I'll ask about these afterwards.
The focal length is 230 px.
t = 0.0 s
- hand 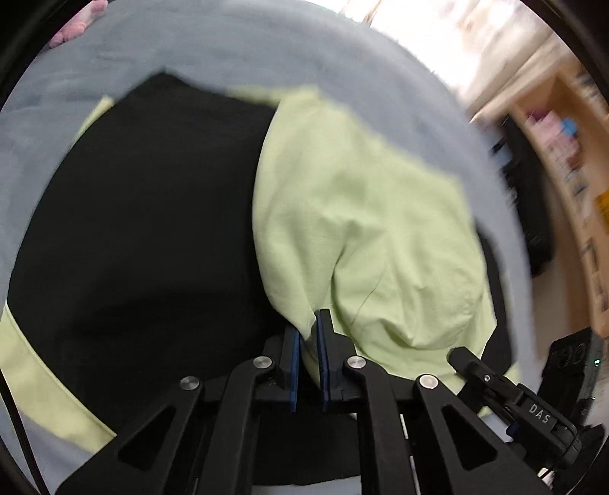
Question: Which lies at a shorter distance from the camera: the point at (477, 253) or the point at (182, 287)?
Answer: The point at (182, 287) is the nearer one.

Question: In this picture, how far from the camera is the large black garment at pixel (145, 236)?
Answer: 10.5cm from the camera.

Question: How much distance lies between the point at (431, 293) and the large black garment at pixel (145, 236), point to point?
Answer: That's roughly 18.1cm.

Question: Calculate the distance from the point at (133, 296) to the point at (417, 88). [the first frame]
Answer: They're about 66.8cm apart.

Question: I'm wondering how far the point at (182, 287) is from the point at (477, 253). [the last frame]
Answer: 24.9cm or so.

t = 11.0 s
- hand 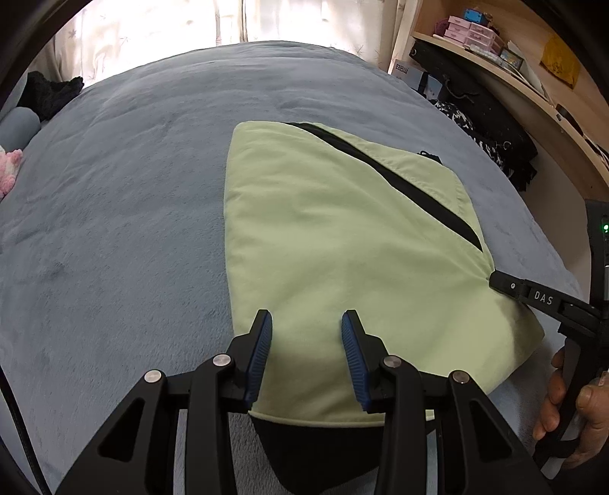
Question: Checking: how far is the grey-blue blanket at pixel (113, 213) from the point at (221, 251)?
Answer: It's about 15.1cm.

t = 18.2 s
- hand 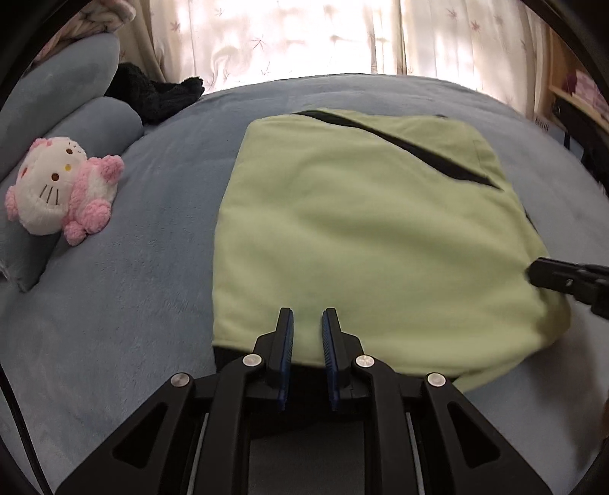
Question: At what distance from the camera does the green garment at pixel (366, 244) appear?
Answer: 13.2cm from the camera.

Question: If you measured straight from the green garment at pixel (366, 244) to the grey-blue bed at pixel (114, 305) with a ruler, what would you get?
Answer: About 21.9cm, straight-line.

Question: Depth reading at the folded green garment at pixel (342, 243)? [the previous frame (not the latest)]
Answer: Roughly 15.0cm.

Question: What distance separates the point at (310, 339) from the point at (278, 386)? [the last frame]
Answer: The distance is about 4.1cm.

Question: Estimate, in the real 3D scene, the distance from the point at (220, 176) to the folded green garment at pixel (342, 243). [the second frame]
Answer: I get 16.7cm.

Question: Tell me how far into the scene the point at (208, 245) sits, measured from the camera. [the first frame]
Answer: That's 12.5cm.

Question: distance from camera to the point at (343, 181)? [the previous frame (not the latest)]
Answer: 18.4cm.

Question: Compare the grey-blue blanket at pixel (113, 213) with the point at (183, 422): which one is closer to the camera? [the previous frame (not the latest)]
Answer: The point at (183, 422) sits closer.

